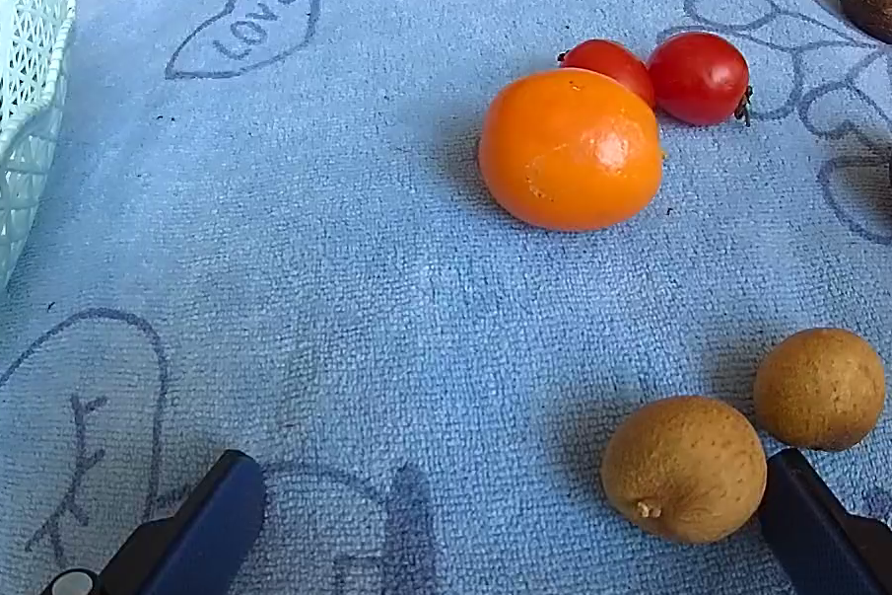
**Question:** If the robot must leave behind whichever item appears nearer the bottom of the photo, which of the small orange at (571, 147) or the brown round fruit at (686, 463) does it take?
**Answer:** The small orange

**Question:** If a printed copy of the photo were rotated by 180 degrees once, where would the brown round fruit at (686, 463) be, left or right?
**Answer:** Left

